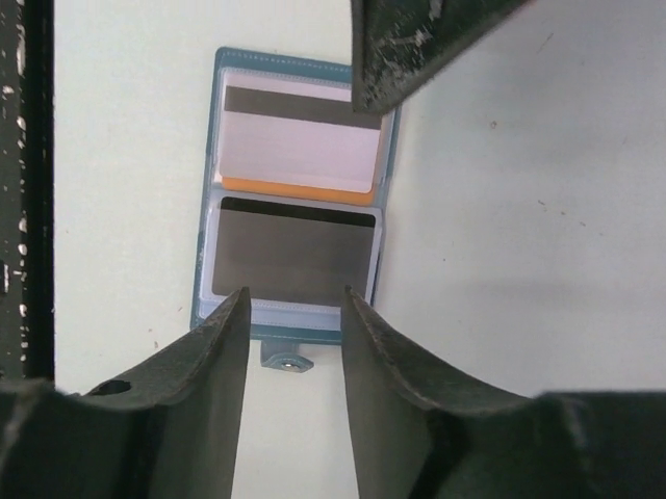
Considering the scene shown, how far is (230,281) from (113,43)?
14.1cm

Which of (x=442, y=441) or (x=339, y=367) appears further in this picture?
(x=339, y=367)

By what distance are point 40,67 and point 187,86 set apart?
7.8 cm

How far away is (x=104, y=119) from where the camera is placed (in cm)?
23.1

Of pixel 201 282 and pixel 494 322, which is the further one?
pixel 494 322

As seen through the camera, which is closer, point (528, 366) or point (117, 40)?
point (117, 40)

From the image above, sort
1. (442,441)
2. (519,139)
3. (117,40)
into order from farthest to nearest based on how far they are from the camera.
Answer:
(519,139), (117,40), (442,441)

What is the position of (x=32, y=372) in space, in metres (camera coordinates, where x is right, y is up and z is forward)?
(-0.167, -0.069, 0.236)

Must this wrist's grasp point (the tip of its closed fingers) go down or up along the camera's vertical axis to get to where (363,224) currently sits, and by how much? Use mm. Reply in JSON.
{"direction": "up", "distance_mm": 31}

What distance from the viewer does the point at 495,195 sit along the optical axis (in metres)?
0.28

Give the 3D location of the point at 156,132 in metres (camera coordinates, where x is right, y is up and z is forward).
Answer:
(-0.096, 0.064, 0.237)

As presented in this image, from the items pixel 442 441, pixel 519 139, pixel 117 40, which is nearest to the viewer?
pixel 442 441

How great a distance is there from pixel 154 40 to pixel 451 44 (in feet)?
0.57

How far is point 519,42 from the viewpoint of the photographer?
27.1 cm

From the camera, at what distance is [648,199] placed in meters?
0.30

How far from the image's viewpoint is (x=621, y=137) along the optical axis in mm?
290

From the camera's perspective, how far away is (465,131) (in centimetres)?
27.0

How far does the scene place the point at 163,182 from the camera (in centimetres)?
24.1

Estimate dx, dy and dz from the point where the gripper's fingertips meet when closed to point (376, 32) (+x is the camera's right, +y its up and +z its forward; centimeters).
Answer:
(2.6, 8.3, -1.2)

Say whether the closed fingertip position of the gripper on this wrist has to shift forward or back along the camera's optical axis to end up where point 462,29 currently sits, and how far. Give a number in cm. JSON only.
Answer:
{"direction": "back", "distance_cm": 2.1}

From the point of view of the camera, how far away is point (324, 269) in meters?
0.25

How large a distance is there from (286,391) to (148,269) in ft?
0.35

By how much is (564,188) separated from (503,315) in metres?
0.09

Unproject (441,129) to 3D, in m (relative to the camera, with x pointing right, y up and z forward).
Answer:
(0.063, 0.070, 0.267)

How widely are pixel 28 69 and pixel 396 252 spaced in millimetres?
225

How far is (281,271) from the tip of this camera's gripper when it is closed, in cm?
9.8

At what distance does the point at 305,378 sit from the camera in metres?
0.27
